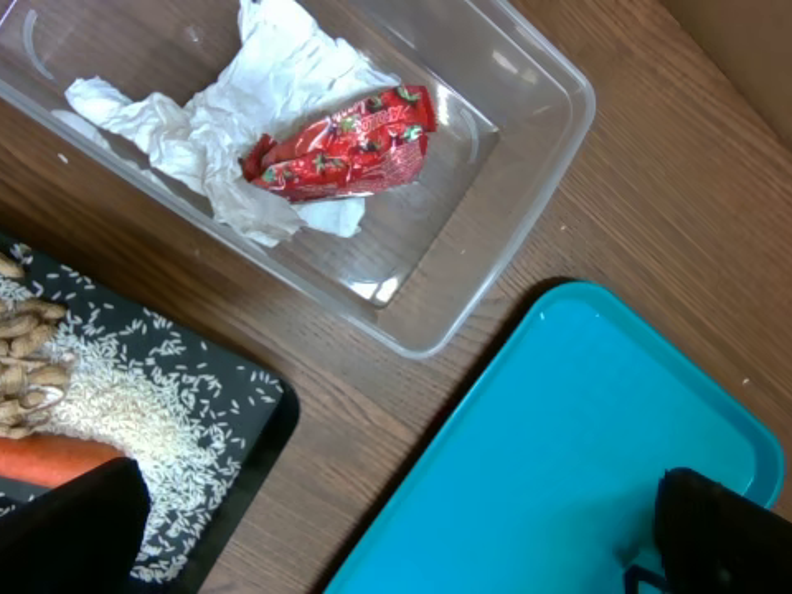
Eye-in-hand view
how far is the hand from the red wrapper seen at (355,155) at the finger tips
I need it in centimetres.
24.3cm
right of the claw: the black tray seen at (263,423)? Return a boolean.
false
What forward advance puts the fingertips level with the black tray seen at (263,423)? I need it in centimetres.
22.2cm
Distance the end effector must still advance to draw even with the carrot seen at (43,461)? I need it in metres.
0.173m
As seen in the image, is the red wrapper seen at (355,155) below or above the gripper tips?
above
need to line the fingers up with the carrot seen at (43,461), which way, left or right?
left
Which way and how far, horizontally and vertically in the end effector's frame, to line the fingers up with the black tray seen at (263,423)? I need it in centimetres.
left: 9.7cm, down: 16.7cm
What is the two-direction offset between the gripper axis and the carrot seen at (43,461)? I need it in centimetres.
left: 21.7cm, down: 15.7cm
